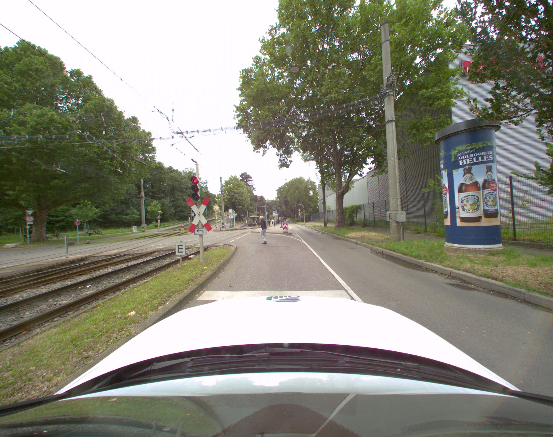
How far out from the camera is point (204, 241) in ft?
55.6

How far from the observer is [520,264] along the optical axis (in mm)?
5011

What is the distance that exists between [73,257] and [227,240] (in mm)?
8853

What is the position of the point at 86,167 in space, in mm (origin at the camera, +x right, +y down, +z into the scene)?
(-22730, -5773, 24317)

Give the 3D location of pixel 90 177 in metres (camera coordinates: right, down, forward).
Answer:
(-24.29, -5.01, 26.49)

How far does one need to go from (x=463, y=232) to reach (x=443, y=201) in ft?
3.94

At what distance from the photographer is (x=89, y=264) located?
9.70 metres

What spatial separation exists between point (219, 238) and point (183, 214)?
198ft

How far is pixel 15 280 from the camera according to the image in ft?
23.2

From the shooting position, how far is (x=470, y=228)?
6.49 m

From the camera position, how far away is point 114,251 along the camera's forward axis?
13364mm

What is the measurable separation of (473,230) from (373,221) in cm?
1457

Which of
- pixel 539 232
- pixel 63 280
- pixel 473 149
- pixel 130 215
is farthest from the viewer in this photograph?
pixel 130 215

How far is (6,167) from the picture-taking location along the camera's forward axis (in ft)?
64.4

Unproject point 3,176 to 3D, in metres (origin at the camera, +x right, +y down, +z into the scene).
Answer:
(-27.04, -3.93, 20.20)

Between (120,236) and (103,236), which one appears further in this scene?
(120,236)

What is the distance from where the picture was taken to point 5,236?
32.8 m

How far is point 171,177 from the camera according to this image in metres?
65.8

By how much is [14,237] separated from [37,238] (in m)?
14.8

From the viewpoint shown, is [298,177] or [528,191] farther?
[298,177]

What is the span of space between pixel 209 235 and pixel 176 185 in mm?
49402

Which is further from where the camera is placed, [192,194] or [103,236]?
[192,194]

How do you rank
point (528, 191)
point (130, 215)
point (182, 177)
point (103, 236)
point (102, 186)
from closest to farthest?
point (528, 191), point (102, 186), point (103, 236), point (130, 215), point (182, 177)
